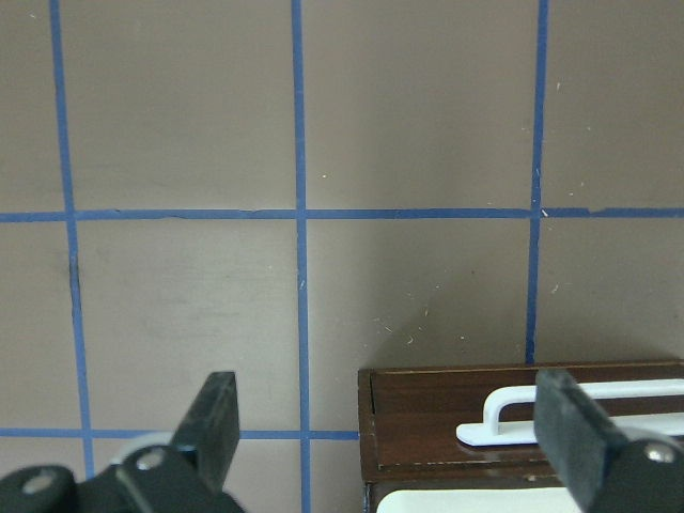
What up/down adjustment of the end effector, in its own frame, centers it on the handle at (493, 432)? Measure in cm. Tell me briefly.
Approximately 12.8 centimeters down.
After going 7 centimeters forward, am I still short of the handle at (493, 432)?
Yes
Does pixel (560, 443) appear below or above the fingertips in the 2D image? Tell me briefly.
In the 2D image, pixel (560, 443) is below the fingertips.
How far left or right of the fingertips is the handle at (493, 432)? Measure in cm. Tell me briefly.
Something like 8.7 centimeters right.
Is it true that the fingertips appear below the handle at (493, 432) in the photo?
No.
